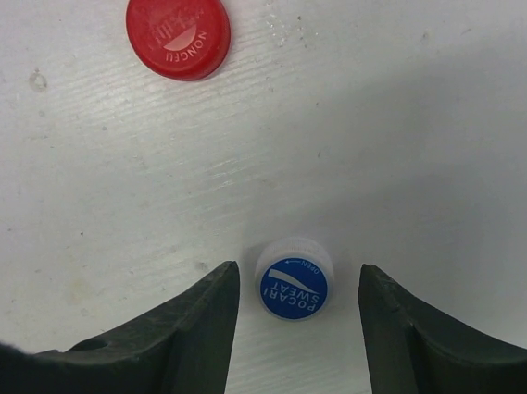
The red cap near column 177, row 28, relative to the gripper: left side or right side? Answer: left
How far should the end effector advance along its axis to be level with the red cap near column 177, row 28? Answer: approximately 1.8 in
